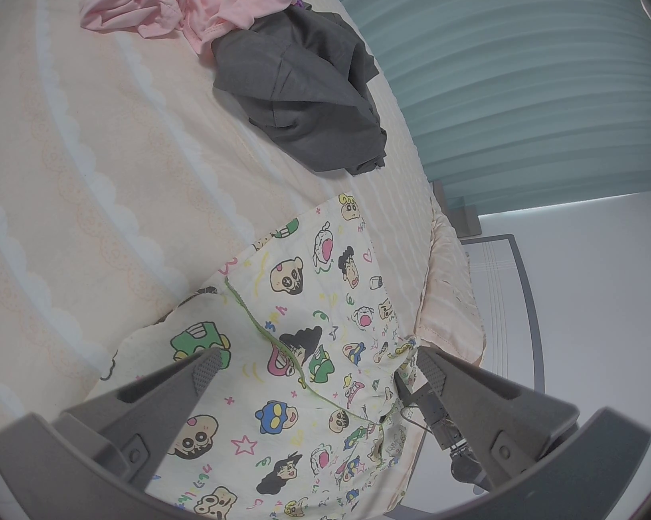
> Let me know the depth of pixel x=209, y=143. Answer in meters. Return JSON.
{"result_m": 0.15}
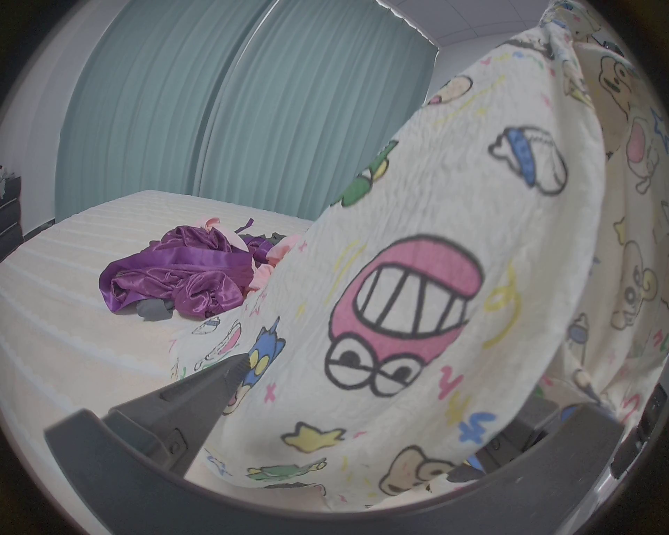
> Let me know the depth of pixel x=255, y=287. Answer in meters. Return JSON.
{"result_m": 0.27}
